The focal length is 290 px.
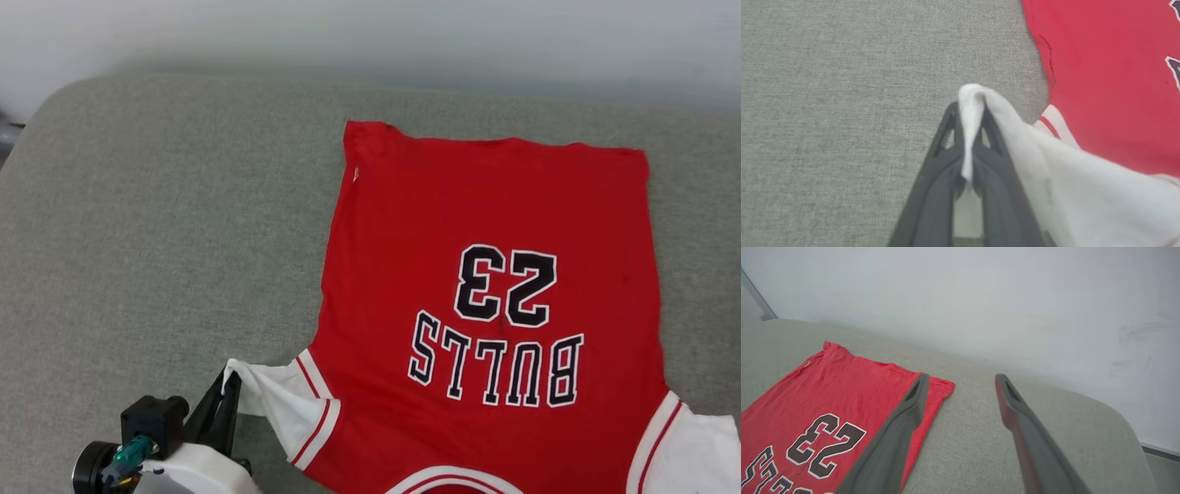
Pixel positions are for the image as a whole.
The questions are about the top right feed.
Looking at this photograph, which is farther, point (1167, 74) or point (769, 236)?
point (1167, 74)

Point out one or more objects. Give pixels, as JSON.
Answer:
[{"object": "white sleeve", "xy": [1106, 217]}]

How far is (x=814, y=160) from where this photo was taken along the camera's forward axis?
6.20 inches

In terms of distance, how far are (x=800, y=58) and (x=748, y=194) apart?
87 mm

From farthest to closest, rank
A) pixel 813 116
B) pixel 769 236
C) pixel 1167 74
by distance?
pixel 1167 74, pixel 813 116, pixel 769 236

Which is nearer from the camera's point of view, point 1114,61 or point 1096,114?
point 1096,114

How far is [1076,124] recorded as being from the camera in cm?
16.5

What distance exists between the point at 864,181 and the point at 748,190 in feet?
0.181

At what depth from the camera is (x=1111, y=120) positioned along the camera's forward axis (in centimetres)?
16.9

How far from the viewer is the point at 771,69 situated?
18.6 centimetres

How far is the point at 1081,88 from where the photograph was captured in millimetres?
182

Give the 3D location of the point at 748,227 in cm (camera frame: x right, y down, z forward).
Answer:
(-9.7, 4.7, 14.2)

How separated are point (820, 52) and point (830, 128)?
6.0 centimetres

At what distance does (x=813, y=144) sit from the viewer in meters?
0.161

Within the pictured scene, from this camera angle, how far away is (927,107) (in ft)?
0.573

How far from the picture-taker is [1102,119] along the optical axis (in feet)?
0.555

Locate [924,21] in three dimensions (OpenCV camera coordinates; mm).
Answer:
(-27, -77, 213)

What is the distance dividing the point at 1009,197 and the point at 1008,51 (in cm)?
15.0
